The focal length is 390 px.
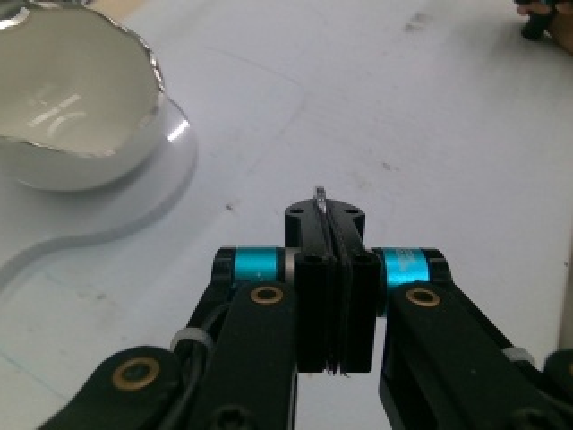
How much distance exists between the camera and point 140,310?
264 millimetres

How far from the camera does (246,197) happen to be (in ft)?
1.054

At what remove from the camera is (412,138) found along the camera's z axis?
375 millimetres

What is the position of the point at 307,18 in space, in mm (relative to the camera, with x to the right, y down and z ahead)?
(25, -237, 469)

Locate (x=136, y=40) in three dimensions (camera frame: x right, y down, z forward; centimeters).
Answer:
(-10.9, -12.8, 28.2)

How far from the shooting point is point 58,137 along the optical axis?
312 millimetres

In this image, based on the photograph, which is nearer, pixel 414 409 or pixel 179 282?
pixel 414 409

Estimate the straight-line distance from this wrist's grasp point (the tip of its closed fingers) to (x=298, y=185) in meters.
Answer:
0.222

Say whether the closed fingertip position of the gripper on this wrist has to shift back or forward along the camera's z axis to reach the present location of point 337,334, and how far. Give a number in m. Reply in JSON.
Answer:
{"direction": "back", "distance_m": 0.027}

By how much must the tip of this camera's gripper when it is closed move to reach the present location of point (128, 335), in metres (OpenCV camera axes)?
(-0.113, 0.072, 0.141)

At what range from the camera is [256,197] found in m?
0.322

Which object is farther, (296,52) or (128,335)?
(296,52)

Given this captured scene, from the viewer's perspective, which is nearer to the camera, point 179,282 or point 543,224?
point 179,282

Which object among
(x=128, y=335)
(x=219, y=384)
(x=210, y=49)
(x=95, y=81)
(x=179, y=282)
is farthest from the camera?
(x=210, y=49)

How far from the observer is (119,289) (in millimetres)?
271

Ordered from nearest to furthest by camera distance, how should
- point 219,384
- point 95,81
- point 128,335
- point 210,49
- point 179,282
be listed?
point 219,384 → point 128,335 → point 179,282 → point 95,81 → point 210,49

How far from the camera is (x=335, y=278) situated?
0.279 feet

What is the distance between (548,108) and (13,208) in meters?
0.515

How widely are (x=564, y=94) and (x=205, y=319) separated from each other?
506 millimetres

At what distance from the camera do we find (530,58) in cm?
46.2

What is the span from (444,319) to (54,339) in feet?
0.859

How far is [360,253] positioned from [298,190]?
0.810ft

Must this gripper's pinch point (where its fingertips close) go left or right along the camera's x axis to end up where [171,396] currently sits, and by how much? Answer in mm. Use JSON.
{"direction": "left", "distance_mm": 25}

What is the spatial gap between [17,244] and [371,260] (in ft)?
0.926

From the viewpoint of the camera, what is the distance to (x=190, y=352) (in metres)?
0.065

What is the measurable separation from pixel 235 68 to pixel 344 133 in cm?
13.8

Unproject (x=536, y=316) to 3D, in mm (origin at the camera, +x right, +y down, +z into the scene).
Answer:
(186, 75, 288)
